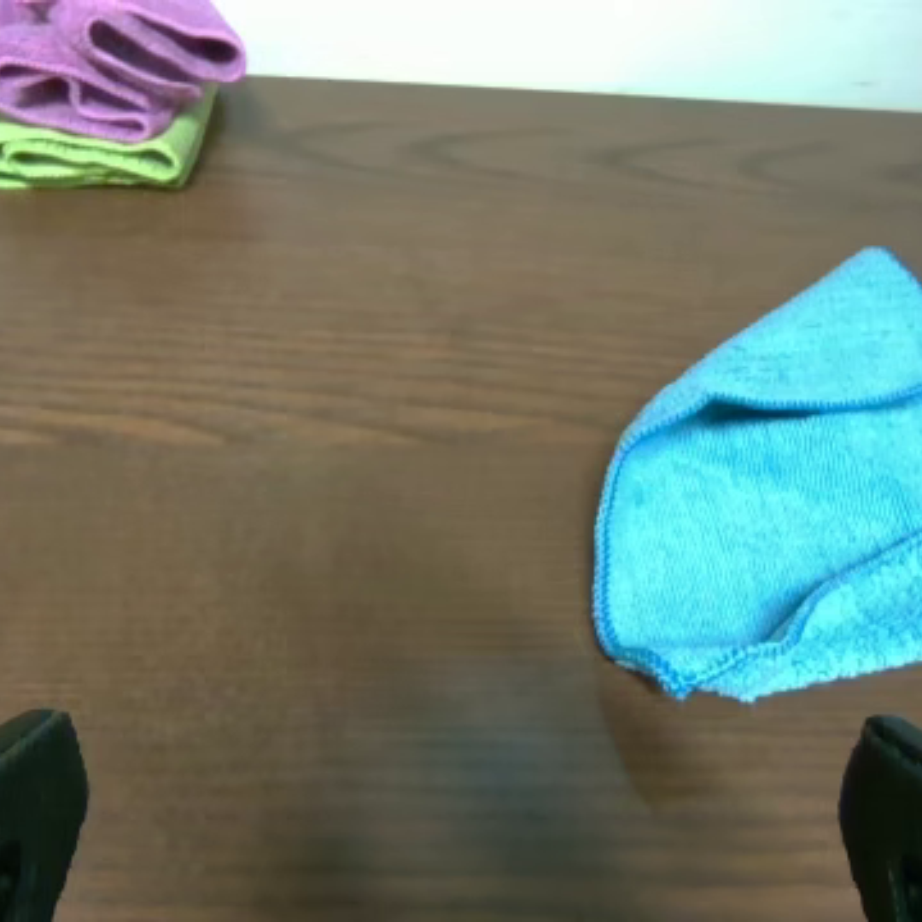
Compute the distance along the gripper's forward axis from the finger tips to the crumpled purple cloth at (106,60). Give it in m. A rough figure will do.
0.36

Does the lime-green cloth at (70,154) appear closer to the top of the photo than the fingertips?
yes

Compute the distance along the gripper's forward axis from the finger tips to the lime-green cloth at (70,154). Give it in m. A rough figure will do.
0.37

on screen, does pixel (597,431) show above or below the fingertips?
above

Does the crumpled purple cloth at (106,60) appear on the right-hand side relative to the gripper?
no

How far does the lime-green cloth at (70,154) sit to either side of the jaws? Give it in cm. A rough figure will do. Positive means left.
+19

